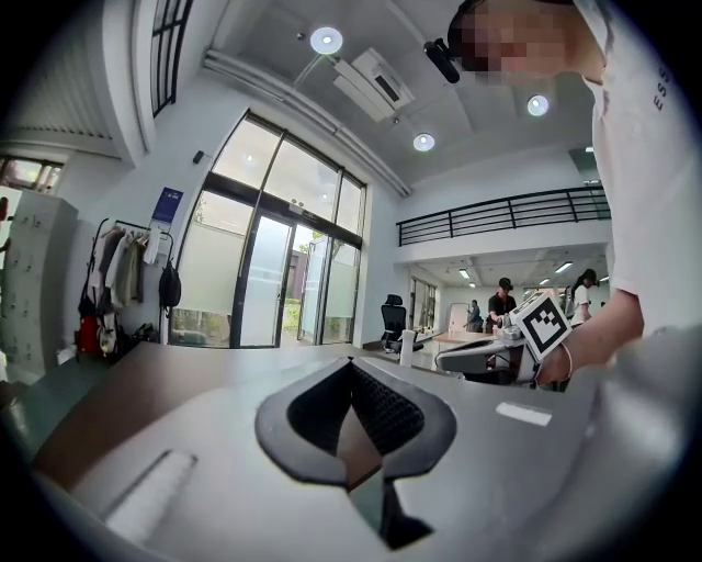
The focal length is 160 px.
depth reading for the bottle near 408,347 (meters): 0.72
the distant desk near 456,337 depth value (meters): 1.68
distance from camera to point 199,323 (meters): 1.84
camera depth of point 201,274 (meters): 1.88
